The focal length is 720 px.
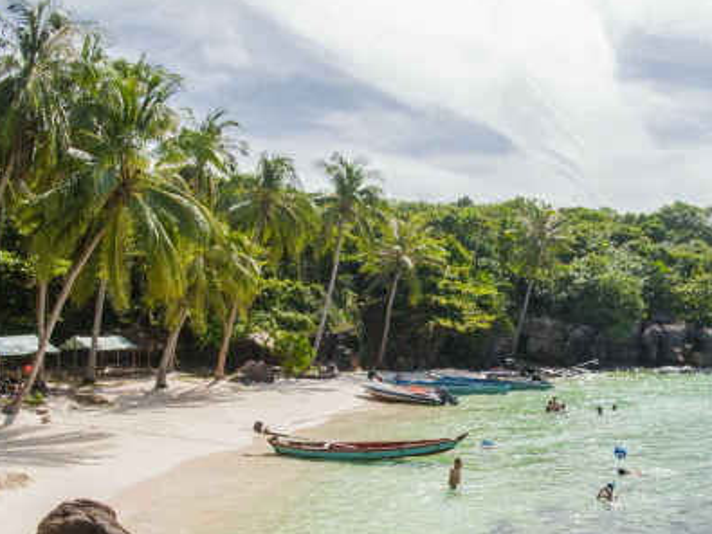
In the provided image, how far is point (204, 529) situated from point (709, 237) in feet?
255

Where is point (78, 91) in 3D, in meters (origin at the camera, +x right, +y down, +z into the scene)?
(-8.11, -5.05, 21.63)

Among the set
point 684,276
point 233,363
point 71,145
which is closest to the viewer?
point 71,145

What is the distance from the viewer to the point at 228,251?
3108cm

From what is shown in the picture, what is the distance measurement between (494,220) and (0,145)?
158 ft

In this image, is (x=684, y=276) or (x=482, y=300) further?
(x=684, y=276)

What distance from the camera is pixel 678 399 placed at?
3663 centimetres

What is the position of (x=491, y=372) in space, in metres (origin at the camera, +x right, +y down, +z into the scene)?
(9.09, 7.21, 47.94)

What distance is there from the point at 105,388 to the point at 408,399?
13.2 meters

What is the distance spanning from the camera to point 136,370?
118 feet

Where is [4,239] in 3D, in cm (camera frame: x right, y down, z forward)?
(-1631, -118, 3379)

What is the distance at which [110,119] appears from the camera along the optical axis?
22274 mm

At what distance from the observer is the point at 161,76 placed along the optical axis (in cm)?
2353

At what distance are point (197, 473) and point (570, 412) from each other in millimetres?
19402

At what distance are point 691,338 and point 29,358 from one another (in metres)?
49.5

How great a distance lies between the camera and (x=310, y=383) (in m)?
36.5

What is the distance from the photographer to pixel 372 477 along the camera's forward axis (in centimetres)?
1762

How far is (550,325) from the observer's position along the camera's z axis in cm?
5490

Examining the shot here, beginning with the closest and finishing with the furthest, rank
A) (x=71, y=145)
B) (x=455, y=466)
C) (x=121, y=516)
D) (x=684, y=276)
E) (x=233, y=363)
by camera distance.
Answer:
(x=121, y=516), (x=455, y=466), (x=71, y=145), (x=233, y=363), (x=684, y=276)

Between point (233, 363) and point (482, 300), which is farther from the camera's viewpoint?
point (482, 300)

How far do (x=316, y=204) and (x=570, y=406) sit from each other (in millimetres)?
18502

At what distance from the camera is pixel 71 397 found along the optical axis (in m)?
26.2

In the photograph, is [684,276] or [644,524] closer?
[644,524]
